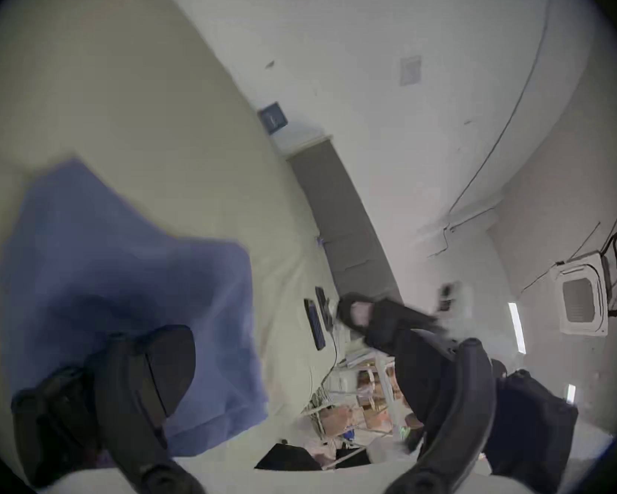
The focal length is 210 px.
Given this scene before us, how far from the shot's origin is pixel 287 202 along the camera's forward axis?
2.503 feet

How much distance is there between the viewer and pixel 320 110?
108.6 centimetres

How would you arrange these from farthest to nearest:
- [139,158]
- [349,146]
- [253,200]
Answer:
[349,146] > [253,200] > [139,158]

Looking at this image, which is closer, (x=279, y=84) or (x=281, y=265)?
(x=281, y=265)

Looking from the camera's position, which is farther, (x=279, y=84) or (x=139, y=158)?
(x=279, y=84)

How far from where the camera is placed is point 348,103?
108.7 cm

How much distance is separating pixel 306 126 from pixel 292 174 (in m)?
0.362

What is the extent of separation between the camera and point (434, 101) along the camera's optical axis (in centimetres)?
117.3

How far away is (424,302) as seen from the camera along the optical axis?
183.98 inches

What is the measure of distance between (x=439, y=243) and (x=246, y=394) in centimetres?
580.8

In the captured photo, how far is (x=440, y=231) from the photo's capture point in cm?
488.9

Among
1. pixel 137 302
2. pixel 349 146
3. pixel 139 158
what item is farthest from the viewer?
pixel 349 146

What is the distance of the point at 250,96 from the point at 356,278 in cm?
105.1

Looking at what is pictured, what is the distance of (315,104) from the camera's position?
1036mm

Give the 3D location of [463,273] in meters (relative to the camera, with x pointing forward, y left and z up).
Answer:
(4.499, -4.003, -0.726)

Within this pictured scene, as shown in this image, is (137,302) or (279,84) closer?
(137,302)

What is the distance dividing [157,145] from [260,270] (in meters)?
0.264

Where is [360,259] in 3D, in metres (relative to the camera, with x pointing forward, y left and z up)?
(0.993, -0.250, -0.062)

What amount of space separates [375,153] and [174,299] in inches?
72.61

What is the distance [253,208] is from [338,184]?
0.788 m

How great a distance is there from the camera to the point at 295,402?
30.7 cm

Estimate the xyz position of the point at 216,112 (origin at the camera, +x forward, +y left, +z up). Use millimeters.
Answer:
(397, 213, 314)

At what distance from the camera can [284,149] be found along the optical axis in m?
1.293
